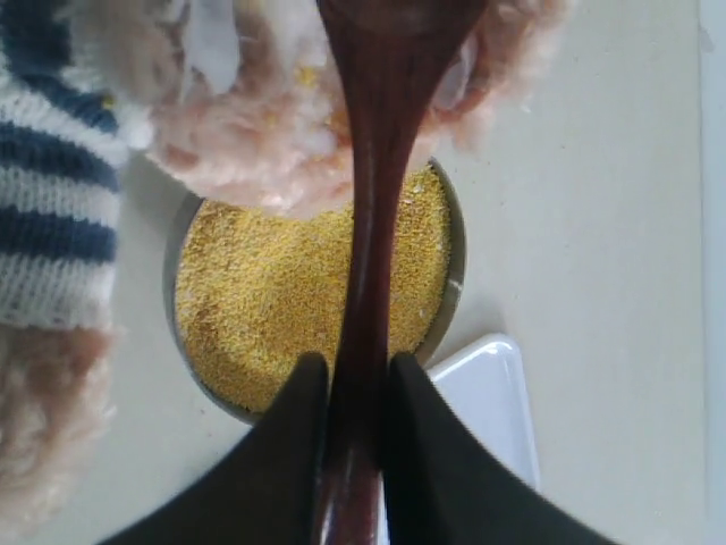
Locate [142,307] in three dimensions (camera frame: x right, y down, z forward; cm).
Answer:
(-11.2, 3.0, 28.7)

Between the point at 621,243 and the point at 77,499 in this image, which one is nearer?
the point at 77,499

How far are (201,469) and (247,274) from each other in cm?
14.9

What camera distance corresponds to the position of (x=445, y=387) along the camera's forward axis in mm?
412

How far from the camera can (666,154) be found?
0.48m

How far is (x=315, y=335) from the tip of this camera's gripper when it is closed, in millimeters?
160

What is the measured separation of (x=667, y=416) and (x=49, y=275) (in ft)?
2.10

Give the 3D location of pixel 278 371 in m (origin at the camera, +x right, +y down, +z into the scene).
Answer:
(-0.039, 0.058, 0.263)

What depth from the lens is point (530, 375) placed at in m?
0.46

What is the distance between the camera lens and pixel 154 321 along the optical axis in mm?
292

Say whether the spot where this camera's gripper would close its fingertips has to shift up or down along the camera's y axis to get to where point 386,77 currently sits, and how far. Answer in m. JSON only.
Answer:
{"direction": "up", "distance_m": 0.063}

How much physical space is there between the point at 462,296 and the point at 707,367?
1.229ft

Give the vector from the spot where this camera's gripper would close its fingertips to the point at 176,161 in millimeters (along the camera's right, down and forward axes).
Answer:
(-44, -53, 16)

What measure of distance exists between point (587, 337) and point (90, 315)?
45.3cm

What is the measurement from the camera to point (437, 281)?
0.29 meters

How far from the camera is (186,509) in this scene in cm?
6.5

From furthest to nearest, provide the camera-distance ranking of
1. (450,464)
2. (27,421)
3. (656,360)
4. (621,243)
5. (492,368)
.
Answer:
(656,360)
(621,243)
(492,368)
(27,421)
(450,464)

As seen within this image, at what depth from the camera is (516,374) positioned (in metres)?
0.44

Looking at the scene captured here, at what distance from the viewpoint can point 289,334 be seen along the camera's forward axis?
27.1 centimetres

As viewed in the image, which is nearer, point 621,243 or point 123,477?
point 123,477

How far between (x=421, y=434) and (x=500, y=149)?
12.83 inches

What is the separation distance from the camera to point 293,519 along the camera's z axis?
6.4cm

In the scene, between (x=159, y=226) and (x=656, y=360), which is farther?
(x=656, y=360)

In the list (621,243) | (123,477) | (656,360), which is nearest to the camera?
(123,477)

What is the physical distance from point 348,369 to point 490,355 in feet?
1.13

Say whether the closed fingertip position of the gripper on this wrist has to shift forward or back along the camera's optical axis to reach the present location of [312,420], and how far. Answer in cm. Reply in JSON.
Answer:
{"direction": "back", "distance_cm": 3.1}

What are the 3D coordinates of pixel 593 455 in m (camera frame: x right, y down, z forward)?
(0.223, 0.199, 0.541)
